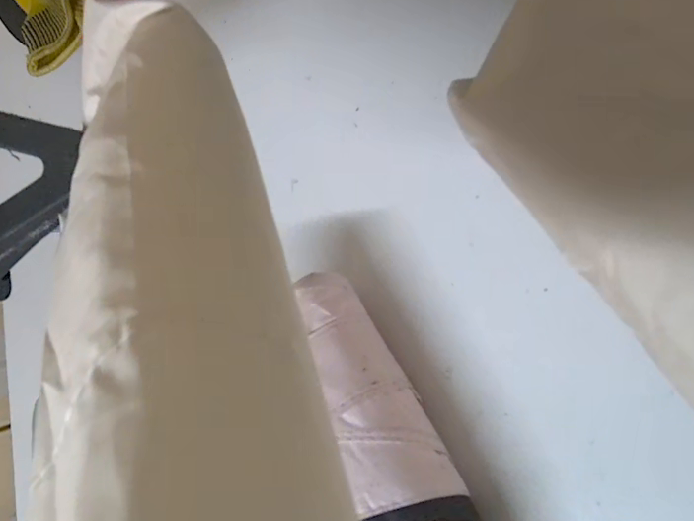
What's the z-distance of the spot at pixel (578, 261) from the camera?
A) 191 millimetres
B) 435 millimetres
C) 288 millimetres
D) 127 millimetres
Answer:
A
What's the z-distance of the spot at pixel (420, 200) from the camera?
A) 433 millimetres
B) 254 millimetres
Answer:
B
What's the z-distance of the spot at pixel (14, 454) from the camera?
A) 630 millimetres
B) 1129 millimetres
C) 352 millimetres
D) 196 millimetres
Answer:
A
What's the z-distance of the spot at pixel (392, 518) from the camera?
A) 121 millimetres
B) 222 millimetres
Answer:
B
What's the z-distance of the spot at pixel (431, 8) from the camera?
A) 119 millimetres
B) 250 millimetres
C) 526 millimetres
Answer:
B
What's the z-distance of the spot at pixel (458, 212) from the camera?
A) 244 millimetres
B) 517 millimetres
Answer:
A
